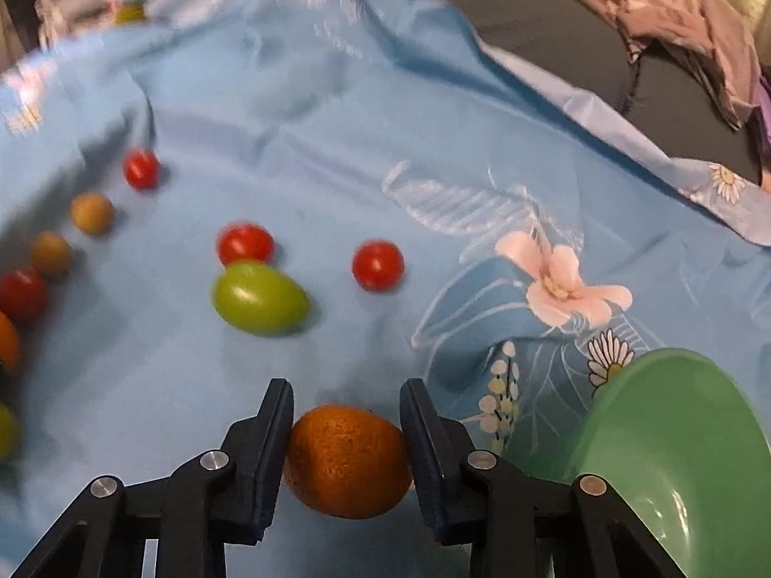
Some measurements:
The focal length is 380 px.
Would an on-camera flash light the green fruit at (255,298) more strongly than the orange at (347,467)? no
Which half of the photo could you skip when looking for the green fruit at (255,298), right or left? right
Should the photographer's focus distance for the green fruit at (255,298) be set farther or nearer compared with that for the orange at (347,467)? farther
